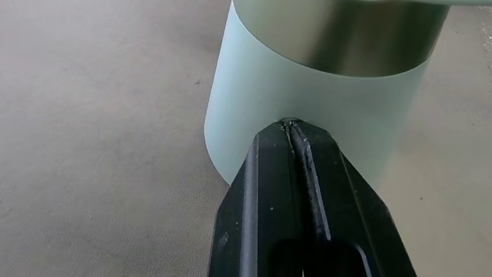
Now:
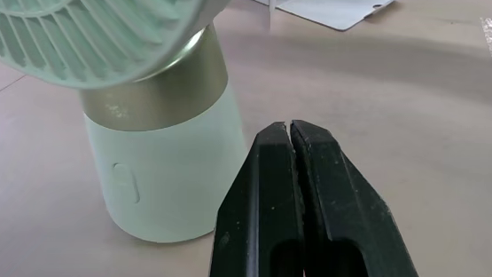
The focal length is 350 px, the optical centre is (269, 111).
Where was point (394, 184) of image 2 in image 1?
hidden
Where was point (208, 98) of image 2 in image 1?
moved
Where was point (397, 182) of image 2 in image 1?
hidden
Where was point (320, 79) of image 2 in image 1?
hidden
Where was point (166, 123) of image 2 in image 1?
moved
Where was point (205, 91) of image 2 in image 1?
moved
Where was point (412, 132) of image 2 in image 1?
hidden
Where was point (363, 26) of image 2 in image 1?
out of view
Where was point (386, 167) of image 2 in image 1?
hidden
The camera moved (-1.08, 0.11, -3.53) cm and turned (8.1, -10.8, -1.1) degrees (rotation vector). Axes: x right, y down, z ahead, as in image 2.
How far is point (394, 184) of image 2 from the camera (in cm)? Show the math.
Same point in image 1: hidden, so can't triangulate
Depth by eye ≈ 18.0 cm
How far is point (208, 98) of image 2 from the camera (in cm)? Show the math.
Same point in image 1: it moved, so can't triangulate
Depth by eye ≈ 14.1 cm
